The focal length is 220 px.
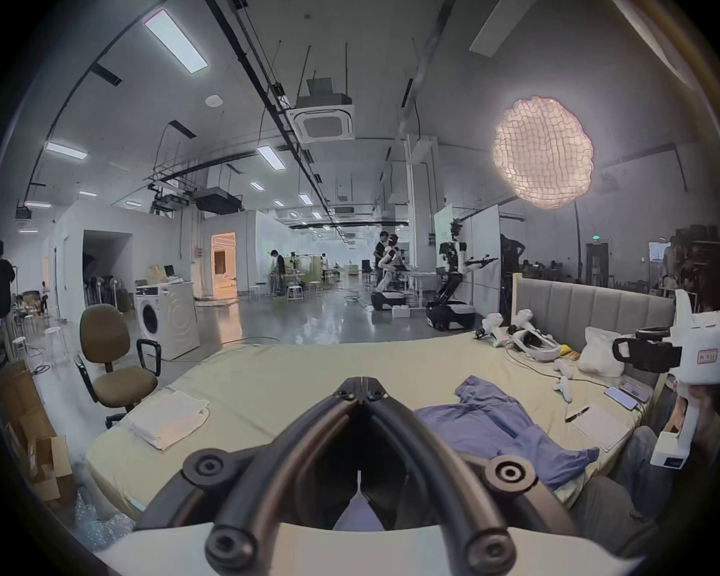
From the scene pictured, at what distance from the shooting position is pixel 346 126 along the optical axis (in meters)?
2.900

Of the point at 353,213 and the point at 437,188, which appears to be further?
the point at 353,213

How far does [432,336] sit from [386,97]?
5485 mm

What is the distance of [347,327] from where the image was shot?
3370mm

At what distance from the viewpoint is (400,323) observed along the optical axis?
3.413 meters

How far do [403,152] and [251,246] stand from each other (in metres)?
6.080

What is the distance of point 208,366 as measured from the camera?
876mm

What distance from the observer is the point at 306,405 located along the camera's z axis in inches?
25.55

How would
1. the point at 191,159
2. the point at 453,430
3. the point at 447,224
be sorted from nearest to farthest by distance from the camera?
1. the point at 453,430
2. the point at 447,224
3. the point at 191,159

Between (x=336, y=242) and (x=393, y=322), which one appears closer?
(x=393, y=322)

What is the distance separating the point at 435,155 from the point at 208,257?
8351 millimetres

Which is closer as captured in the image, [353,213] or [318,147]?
[318,147]

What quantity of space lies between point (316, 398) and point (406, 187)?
7726mm

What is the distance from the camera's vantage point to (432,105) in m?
4.184

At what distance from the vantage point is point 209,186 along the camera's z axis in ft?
19.487

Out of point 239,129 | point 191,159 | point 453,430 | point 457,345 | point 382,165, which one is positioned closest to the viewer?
point 453,430

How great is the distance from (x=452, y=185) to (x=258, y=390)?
8.711 meters

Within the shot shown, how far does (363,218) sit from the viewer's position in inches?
327.44

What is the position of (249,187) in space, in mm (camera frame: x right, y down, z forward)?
(-4148, -3731, 6964)

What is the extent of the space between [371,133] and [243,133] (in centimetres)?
385.5

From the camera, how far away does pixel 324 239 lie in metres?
7.691

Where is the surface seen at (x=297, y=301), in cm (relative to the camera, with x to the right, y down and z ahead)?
(-165.9, 36.5, 568.7)

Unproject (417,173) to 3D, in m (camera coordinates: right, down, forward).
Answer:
(1.734, -3.487, 5.927)
